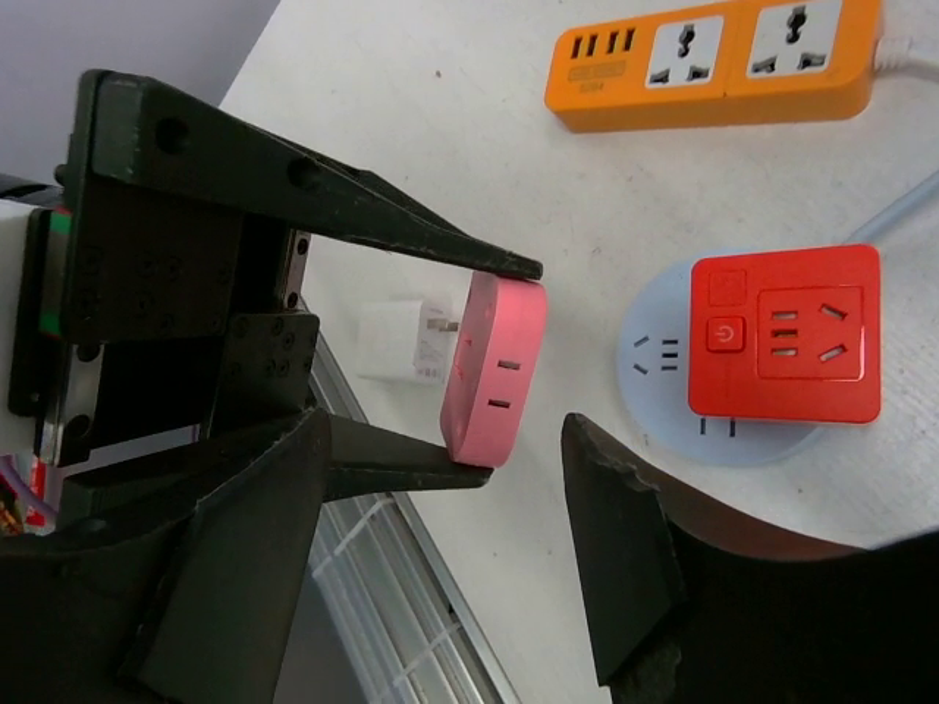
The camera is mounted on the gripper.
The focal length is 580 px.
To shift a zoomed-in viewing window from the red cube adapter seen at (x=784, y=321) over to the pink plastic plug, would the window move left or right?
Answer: Left.
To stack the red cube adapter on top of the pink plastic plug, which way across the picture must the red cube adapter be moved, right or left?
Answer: Left.
